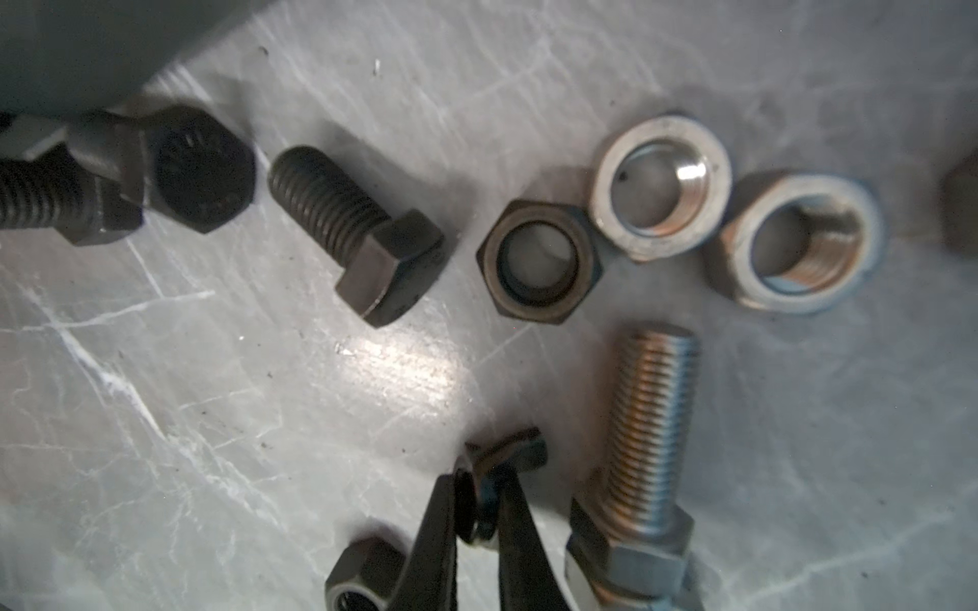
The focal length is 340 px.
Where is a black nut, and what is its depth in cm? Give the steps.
Location: (538, 304)
Opposite edges: (476, 255), (602, 269)
Span in the image = sqrt((602 - 476)**2 + (269 - 255)**2) = 127 px
Physical span ~ 2.6 cm
Depth = focal length * physical span / span in the image = 340 * 2.6 / 127 = 7.0 cm
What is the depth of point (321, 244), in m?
0.077
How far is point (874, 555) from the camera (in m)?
0.083
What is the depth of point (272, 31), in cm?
8.2
